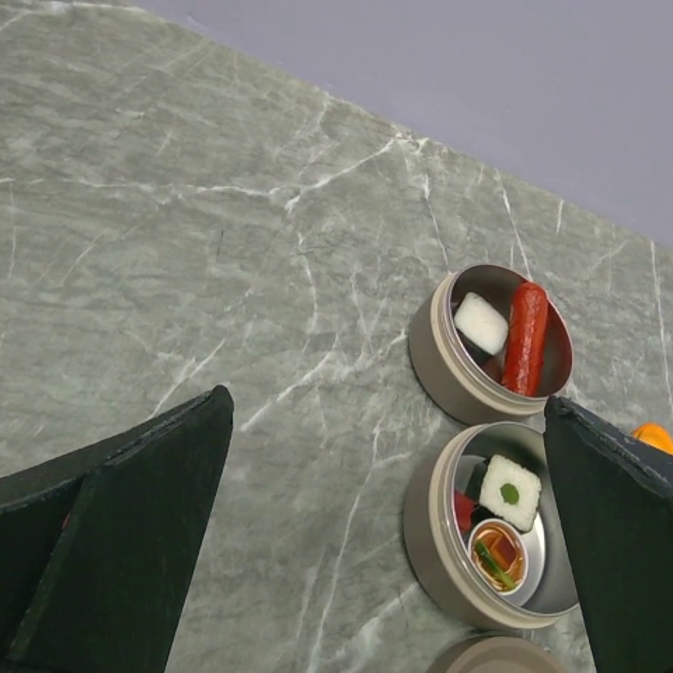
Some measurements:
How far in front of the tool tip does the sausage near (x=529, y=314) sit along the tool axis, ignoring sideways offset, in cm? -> 19.1 cm
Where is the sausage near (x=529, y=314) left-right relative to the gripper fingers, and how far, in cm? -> 9.3 cm right
